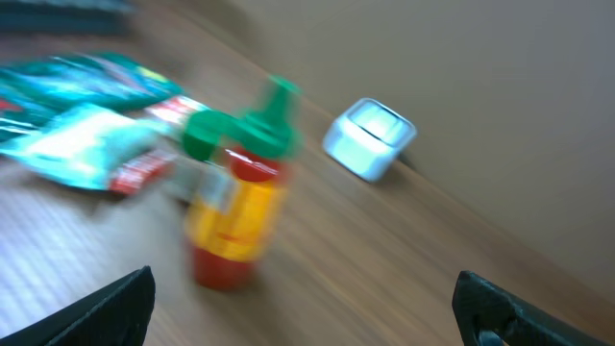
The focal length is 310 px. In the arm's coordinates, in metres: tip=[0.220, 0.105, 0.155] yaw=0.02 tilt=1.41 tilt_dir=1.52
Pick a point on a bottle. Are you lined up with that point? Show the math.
Bottle: pixel (240, 193)
Spot straight below the gripper: below the image
Gap right in the image ≈ -0.021 m
Gap up in the image ≈ 0.104 m
Image right, in the arm's axes = (cos(yaw), sin(yaw)) = (cos(0.02), sin(0.02)) = (1.000, 0.020)
Image up, in the arm's axes = (-sin(yaw), cos(yaw)) = (-0.020, 1.000)
Move = gap right * image right + gap up * image up = -0.021 * (1.000, 0.020) + 0.104 * (-0.020, 1.000) = (-0.023, 0.104) m
Goal = tip + move = (0.220, 0.105) + (-0.023, 0.104) = (0.197, 0.209) m
Length of the move = sqrt((-0.023)^2 + 0.104^2) = 0.107 m
Lined up (within 0.02 m)? 0.107 >= 0.02, so no
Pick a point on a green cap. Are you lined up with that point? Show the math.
Green cap: pixel (265, 134)
Spot straight below the gripper: below the image
Gap right in the image ≈ -0.020 m
Gap up in the image ≈ 0.117 m
Image right, in the arm's axes = (cos(yaw), sin(yaw)) = (cos(0.02), sin(0.02)) = (1.000, 0.020)
Image up, in the arm's axes = (-sin(yaw), cos(yaw)) = (-0.020, 1.000)
Move = gap right * image right + gap up * image up = -0.020 * (1.000, 0.020) + 0.117 * (-0.020, 1.000) = (-0.022, 0.117) m
Goal = tip + move = (0.220, 0.105) + (-0.022, 0.117) = (0.198, 0.222) m
Length of the move = sqrt((-0.022)^2 + 0.117^2) = 0.119 m
Lined up (within 0.02 m)? 0.119 >= 0.02, so no
